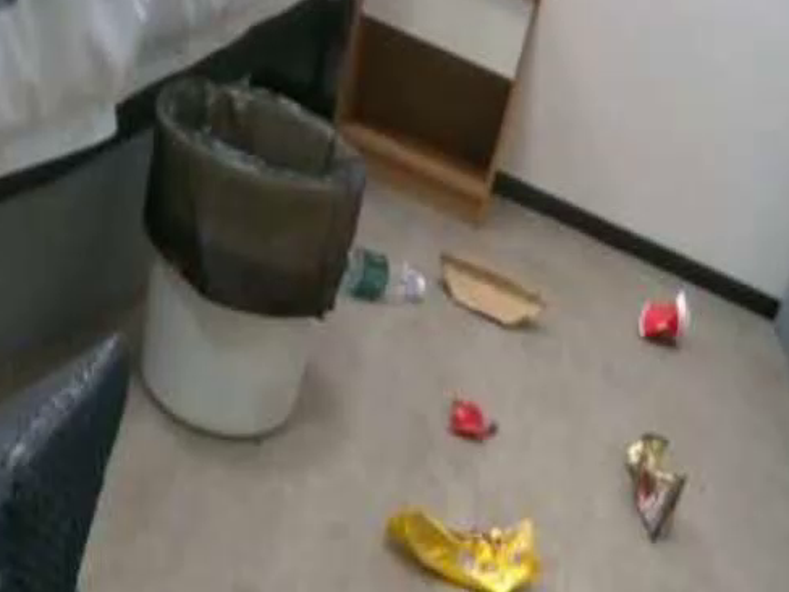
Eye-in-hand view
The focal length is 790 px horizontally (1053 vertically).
the trash can at (254, 193) width estimate - 21 cm
